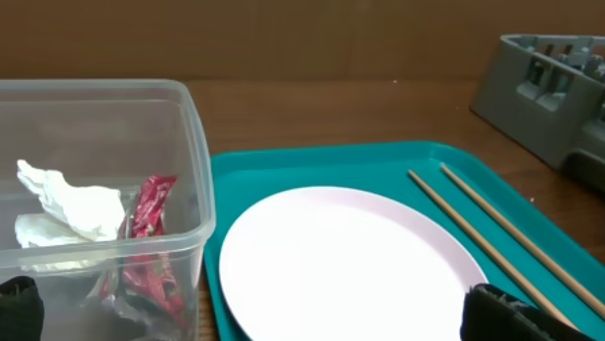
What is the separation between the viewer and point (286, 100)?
22.60 inches

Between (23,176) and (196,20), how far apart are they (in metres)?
0.338

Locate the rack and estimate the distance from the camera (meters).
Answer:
(592, 118), 0.484 meters

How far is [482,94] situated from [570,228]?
0.233m

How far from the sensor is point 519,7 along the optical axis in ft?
2.227

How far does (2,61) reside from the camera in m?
0.499

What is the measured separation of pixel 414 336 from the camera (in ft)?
0.962

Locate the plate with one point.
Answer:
(348, 279)

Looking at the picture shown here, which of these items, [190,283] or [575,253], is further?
[575,253]

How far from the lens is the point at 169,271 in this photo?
0.675 ft

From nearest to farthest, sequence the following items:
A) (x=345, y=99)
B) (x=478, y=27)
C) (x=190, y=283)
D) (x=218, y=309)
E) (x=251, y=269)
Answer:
(x=190, y=283) < (x=218, y=309) < (x=251, y=269) < (x=345, y=99) < (x=478, y=27)

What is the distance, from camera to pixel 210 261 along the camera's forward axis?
1.020ft

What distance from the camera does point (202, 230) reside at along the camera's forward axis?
20.3 cm

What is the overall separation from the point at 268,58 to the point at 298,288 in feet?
1.261

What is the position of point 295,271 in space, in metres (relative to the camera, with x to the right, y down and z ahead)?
(-0.006, 0.071, 0.319)

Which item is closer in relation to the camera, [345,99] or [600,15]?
[345,99]

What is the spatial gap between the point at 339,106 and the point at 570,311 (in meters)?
0.338

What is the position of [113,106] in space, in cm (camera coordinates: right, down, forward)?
(-14.4, -4.9, 31.7)

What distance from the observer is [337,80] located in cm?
65.7
